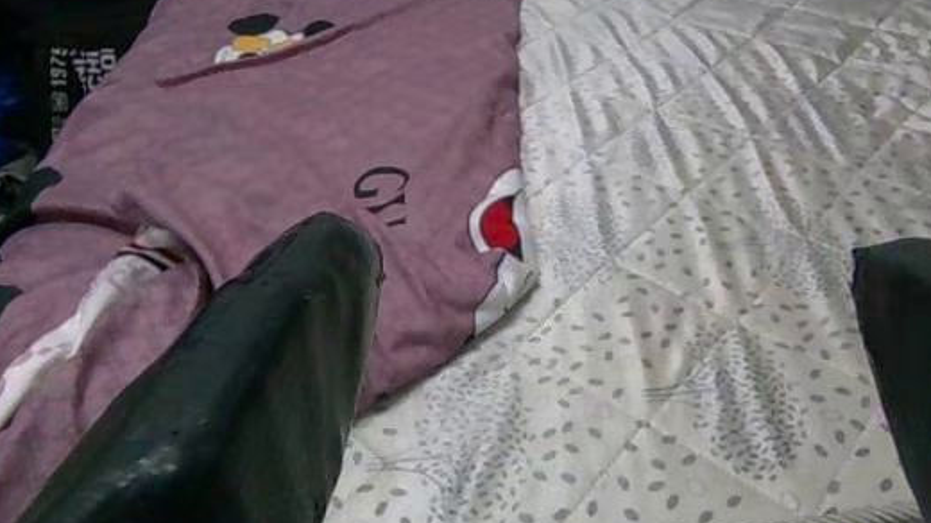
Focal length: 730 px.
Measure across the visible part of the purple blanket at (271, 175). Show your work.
True span ≈ 40.5 cm
Endpoints: (36, 175), (520, 175)
Span in the image = 520 - 36 = 484 px
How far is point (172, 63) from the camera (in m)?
0.760
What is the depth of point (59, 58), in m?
1.087
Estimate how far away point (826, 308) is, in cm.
47.7
